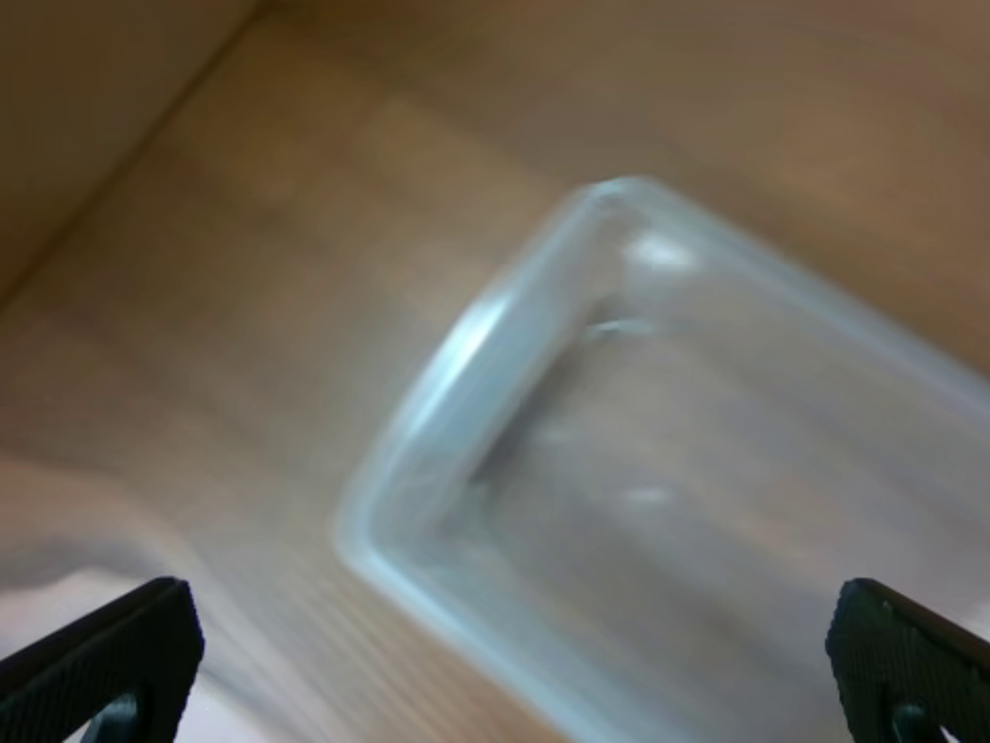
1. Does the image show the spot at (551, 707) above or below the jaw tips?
Below
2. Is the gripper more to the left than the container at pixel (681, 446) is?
Yes
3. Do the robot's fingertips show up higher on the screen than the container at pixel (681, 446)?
No
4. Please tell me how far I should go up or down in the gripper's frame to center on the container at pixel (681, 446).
0.115 metres down
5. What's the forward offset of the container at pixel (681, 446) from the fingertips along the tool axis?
Approx. 0.225 metres
